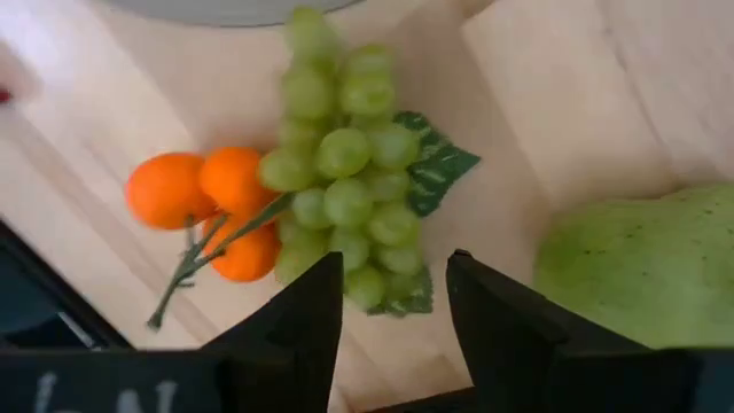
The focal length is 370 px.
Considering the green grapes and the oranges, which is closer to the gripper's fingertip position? green grapes
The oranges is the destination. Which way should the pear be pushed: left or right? left
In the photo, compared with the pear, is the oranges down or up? up
